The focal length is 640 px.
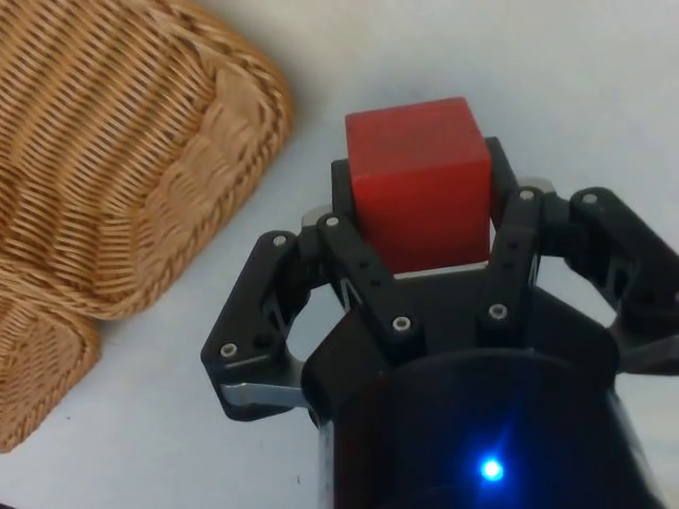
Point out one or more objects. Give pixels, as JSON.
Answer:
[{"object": "cube", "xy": [420, 179]}]

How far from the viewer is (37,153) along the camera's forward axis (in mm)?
370

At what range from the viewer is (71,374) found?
420mm

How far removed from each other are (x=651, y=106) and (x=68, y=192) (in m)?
0.342

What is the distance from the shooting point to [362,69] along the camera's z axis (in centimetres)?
35.0

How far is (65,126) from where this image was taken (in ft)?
1.176

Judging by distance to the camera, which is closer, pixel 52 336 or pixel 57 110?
pixel 57 110

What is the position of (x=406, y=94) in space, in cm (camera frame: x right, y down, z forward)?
(3.6, -9.6, 36.1)

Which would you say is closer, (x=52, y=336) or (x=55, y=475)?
(x=52, y=336)

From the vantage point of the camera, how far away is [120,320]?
1.569 feet

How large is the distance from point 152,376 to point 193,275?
12.2cm

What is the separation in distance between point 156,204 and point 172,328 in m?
0.131

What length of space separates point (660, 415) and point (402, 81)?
16.19 inches

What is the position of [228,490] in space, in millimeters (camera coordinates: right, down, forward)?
(-112, 223, 644)

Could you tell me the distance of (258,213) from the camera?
0.413 metres

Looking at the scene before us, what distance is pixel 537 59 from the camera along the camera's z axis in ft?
1.147

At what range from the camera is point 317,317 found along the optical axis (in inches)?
18.93
